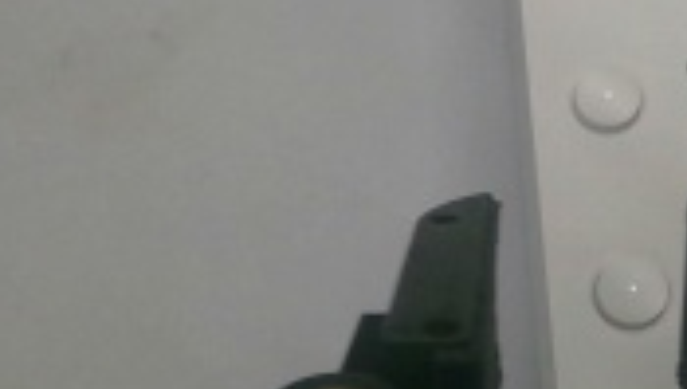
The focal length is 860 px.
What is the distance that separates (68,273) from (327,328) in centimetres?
6.3

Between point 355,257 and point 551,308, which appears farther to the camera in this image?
point 355,257

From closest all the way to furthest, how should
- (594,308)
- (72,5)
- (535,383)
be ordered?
(594,308) → (535,383) → (72,5)

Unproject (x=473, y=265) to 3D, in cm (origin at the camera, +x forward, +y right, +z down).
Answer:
(8.8, 1.4, 0.7)

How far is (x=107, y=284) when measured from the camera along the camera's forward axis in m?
0.21

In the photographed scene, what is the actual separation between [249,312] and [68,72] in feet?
0.27

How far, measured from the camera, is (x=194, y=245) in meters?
0.21

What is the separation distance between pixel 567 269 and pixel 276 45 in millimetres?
104

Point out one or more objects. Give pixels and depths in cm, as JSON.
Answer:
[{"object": "strip", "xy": [649, 182], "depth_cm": 16.6}]

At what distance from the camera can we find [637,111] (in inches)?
6.74

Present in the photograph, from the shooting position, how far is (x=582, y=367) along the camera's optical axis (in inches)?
6.15

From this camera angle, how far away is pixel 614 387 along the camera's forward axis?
15.4 cm

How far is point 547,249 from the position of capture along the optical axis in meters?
0.17

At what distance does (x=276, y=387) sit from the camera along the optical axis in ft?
0.65

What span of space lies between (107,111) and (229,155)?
0.03m

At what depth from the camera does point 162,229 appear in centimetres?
21.5

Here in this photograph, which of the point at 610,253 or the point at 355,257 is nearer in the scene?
the point at 610,253

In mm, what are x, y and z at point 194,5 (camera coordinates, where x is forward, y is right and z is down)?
(236, -38, -49)
